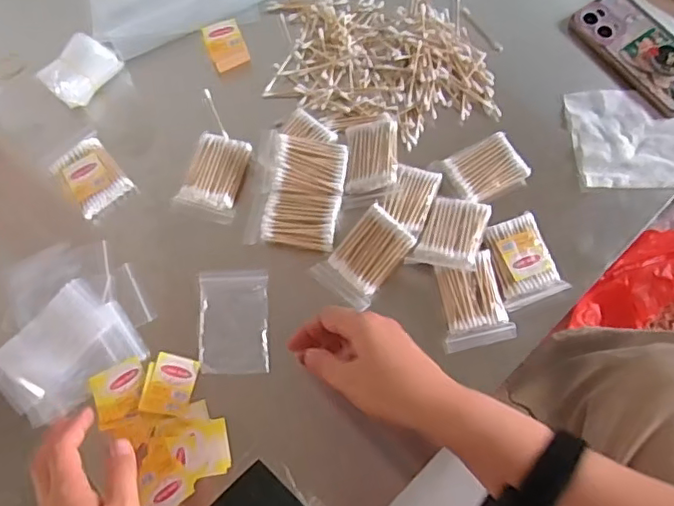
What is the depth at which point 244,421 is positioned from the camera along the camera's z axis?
0.53 m

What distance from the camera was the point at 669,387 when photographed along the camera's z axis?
471 millimetres

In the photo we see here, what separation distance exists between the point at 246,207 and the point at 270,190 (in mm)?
32

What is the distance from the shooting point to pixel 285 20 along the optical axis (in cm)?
67.7

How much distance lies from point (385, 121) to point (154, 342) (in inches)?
12.55

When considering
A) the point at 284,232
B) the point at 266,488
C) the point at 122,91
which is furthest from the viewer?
the point at 122,91

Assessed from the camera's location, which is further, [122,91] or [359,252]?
[122,91]

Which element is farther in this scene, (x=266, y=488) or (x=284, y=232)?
(x=284, y=232)

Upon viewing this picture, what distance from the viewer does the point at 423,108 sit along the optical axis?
2.050 feet

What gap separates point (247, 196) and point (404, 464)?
300 mm

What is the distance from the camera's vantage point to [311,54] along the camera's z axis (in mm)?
651

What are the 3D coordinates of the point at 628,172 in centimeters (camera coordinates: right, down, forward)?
(30.1, -8.3, 59.8)

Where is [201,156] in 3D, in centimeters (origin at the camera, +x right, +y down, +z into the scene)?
(-14.0, -10.0, 59.8)

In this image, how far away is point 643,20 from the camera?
653 mm

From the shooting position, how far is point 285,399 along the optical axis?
1.764ft

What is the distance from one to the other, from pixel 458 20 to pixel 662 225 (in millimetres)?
529

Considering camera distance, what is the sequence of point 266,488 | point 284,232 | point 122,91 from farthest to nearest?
point 122,91
point 284,232
point 266,488

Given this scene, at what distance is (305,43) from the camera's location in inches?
25.79

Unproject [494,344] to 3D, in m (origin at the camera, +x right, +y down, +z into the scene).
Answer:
(0.154, 0.089, 0.565)

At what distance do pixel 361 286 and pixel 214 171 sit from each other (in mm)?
193

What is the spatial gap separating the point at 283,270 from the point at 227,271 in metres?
0.06

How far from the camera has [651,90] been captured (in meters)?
0.62

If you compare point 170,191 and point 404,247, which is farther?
point 170,191
